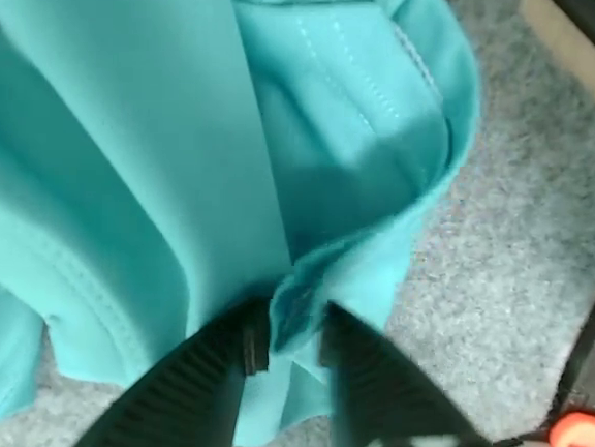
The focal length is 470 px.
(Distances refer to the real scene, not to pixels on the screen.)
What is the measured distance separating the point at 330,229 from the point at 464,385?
0.078m

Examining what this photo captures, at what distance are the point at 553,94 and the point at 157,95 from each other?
9.9 centimetres

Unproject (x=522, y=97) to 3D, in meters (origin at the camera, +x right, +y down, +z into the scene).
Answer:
(0.058, -0.033, 0.123)

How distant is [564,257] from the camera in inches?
5.55

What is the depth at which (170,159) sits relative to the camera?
98 mm

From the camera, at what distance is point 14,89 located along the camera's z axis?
3.56 inches

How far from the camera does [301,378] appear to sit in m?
0.151

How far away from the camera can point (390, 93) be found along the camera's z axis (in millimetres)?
111

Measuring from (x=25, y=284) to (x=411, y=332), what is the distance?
4.34 inches

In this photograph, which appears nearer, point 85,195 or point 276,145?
point 85,195

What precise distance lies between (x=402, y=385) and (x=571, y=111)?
0.282ft

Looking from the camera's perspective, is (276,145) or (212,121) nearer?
(212,121)

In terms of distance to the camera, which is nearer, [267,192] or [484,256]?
[267,192]

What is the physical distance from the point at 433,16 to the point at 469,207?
0.181 ft

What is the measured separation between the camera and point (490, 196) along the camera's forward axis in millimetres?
133

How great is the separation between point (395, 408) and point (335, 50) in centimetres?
7.6

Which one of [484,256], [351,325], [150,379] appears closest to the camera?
[150,379]

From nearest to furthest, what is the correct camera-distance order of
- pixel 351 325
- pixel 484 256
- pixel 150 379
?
1. pixel 150 379
2. pixel 351 325
3. pixel 484 256

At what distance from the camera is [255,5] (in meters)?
0.099

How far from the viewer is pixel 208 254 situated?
0.372 feet

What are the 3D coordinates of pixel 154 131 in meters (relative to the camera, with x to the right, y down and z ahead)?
(-0.029, -0.018, 0.094)

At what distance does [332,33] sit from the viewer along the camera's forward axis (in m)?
0.102

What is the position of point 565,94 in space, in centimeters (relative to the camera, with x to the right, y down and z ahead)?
(7.0, -3.3, 12.3)
